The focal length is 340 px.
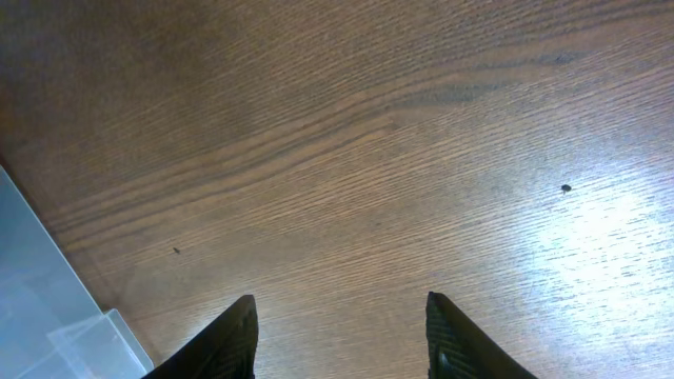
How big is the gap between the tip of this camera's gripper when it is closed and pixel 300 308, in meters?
0.162

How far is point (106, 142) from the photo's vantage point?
0.232 meters

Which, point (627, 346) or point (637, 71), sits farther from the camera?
point (627, 346)

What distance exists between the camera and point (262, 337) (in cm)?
25.9

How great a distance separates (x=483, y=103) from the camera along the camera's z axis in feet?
0.622

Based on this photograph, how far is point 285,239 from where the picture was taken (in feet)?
0.762

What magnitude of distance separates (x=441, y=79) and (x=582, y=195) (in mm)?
106

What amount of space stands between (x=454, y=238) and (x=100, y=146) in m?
0.245

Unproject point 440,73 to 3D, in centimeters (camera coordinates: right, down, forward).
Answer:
(5.9, -6.4, 18.9)

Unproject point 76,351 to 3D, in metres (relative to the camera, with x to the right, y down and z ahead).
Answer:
(-0.187, 0.119, 0.246)

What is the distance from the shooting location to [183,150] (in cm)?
22.5

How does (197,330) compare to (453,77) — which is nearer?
(453,77)

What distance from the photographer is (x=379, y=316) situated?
238 millimetres

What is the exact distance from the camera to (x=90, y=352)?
255 millimetres

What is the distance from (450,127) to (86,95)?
234 mm

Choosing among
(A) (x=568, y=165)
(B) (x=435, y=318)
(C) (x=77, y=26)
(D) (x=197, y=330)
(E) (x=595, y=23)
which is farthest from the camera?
(D) (x=197, y=330)

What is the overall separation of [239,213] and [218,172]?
1.21 inches

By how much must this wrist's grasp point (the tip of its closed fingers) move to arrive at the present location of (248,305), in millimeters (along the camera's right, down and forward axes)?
(-21, -5, -9)

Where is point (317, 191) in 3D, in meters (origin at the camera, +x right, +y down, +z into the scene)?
(-0.011, 0.002, 0.219)

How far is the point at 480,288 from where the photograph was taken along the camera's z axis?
221mm

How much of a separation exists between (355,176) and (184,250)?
137mm

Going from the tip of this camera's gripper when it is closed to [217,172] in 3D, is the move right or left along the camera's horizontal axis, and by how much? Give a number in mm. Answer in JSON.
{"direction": "left", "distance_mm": 77}

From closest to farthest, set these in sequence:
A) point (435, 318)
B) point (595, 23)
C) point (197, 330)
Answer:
point (435, 318) → point (595, 23) → point (197, 330)

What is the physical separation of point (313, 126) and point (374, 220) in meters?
0.070

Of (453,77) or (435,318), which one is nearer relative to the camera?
(435,318)

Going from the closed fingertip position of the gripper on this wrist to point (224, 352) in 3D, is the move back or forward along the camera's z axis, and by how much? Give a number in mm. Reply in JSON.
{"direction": "back", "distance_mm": 25}

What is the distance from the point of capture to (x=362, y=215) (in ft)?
0.719
